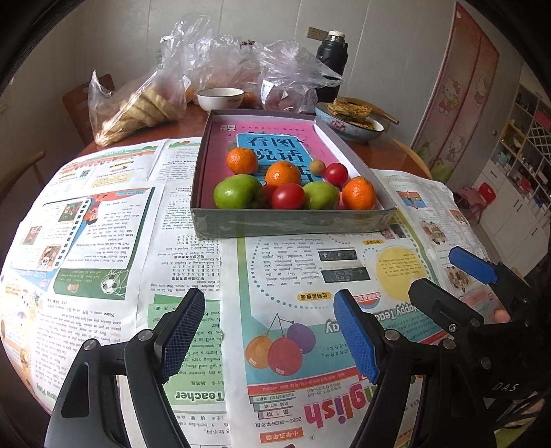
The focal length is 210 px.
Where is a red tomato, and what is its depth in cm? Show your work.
Pixel: (288, 196)
Edge pixels: (272, 196), (304, 196)
Apparent size = 304 - 272 = 32 px
True size ≈ 3.0 cm
Distance = focal length · true size / apparent size = 210 · 3.0 / 32 = 19.7 cm
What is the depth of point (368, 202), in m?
0.220
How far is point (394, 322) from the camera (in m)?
0.165
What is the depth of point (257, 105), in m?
0.501
